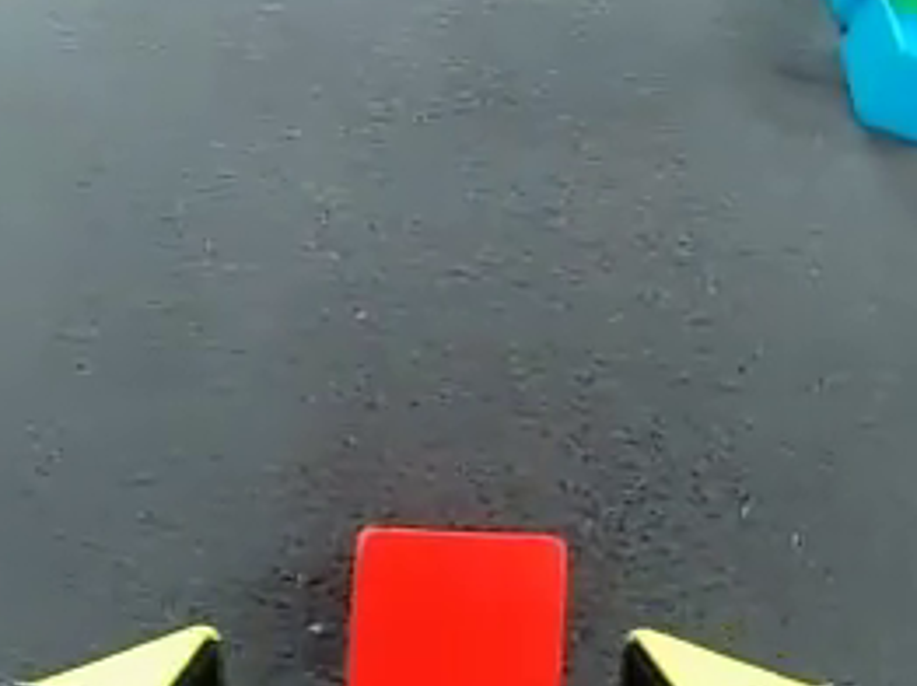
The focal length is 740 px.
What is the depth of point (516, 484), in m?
0.137
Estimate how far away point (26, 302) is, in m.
0.150
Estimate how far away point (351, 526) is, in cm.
13.4
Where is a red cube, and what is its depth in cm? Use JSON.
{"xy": [460, 610], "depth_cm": 10.1}
